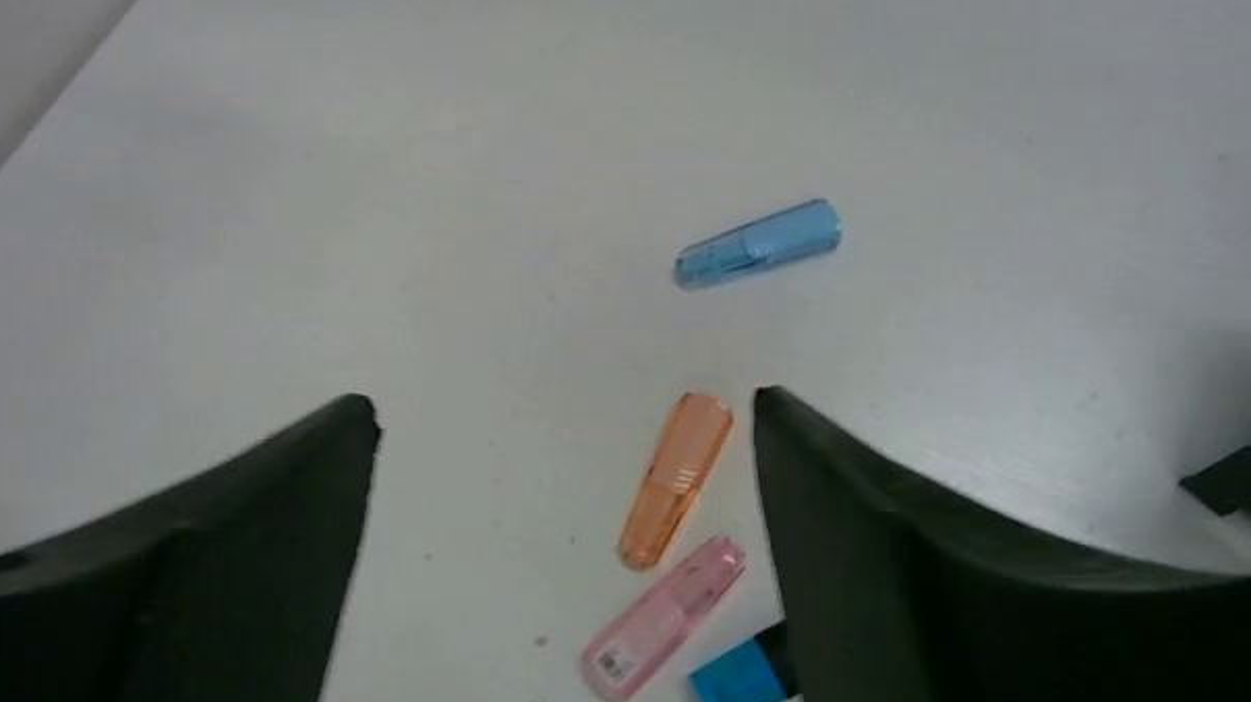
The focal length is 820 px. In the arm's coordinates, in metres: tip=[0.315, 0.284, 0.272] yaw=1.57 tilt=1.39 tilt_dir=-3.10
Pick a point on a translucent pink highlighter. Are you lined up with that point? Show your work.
Translucent pink highlighter: at (641, 638)
Spot straight below the gripper: (720, 612)
Gap right in the picture ≈ -0.034 m
Gap up in the picture ≈ -0.011 m
Picture right, in the arm's axes = (cos(yaw), sin(yaw)) = (cos(1.57), sin(1.57)) = (0.001, 1.000)
Picture up, in the arm's axes = (-sin(yaw), cos(yaw)) = (-1.000, 0.001)
Move = gap right × picture right + gap up × picture up = -0.034 × (0.001, 1.000) + (-0.011) × (-1.000, 0.001) = (0.011, -0.034) m
Goal = tip + move = (0.315, 0.284) + (0.011, -0.034) = (0.326, 0.250) m
Distance to move = √(0.011² + (-0.034)²) = 0.036 m
Lined up (within 0.02 m)? 0.036 ≥ 0.02, so no
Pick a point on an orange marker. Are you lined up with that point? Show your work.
Orange marker: at (701, 421)
Spot straight below the gripper: (720, 612)
Gap right in the picture ≈ 0.000 m
Gap up in the picture ≈ 0.082 m
Picture right, in the arm's axes = (cos(yaw), sin(yaw)) = (cos(1.57), sin(1.57)) = (0.001, 1.000)
Picture up, in the arm's axes = (-sin(yaw), cos(yaw)) = (-1.000, 0.001)
Move = gap right × picture right + gap up × picture up = 0.000 × (0.001, 1.000) + 0.082 × (-1.000, 0.001) = (-0.082, 0.000) m
Goal = tip + move = (0.315, 0.284) + (-0.082, 0.000) = (0.233, 0.284) m
Distance to move = √((-0.082)² + 0.000²) = 0.082 m
Lined up (within 0.02 m)? 0.082 ≥ 0.02, so no
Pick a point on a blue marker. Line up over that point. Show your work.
Blue marker: at (802, 232)
Spot straight below the gripper: (720, 612)
Gap right in the picture ≈ 0.058 m
Gap up in the picture ≈ 0.174 m
Picture right, in the arm's axes = (cos(yaw), sin(yaw)) = (cos(1.57), sin(1.57)) = (0.001, 1.000)
Picture up, in the arm's axes = (-sin(yaw), cos(yaw)) = (-1.000, 0.001)
Move = gap right × picture right + gap up × picture up = 0.058 × (0.001, 1.000) + 0.174 × (-1.000, 0.001) = (-0.174, 0.058) m
Goal = tip + move = (0.315, 0.284) + (-0.174, 0.058) = (0.141, 0.342) m
Distance to move = √((-0.174)² + 0.058²) = 0.183 m
Lined up before the move (within 0.02 m)? 0.183 ≥ 0.02, so no
